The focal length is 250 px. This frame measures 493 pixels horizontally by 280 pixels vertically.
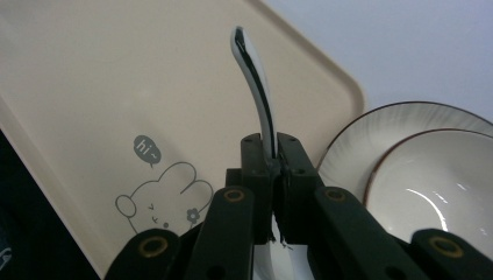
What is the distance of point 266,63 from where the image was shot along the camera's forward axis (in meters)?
0.246

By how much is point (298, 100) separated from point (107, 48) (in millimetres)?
200

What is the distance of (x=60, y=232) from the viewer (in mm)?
210

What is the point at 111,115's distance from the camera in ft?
0.778

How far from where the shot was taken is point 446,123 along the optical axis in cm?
20.5

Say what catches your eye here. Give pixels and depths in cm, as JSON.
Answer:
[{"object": "glossy white spoon", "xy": [253, 76], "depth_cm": 8.5}, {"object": "white plate", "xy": [350, 145], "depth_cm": 20.3}, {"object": "bowl", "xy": [447, 193], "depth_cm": 18.0}]

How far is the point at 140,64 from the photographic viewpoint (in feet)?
0.824

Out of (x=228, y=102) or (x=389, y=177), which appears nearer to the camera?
(x=389, y=177)

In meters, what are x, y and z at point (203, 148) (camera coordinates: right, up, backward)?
(-0.038, -0.007, -0.226)

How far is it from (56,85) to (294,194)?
0.273 meters

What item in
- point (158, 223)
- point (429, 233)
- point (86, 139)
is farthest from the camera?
point (86, 139)

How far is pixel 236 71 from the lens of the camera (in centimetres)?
24.5

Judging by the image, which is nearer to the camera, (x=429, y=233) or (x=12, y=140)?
(x=429, y=233)

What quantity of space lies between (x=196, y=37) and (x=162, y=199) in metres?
0.161

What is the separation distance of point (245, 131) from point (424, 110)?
0.487ft

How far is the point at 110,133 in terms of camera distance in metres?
0.232

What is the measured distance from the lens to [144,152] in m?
0.227

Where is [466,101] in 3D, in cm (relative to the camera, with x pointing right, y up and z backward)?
(20.7, 3.7, -23.4)
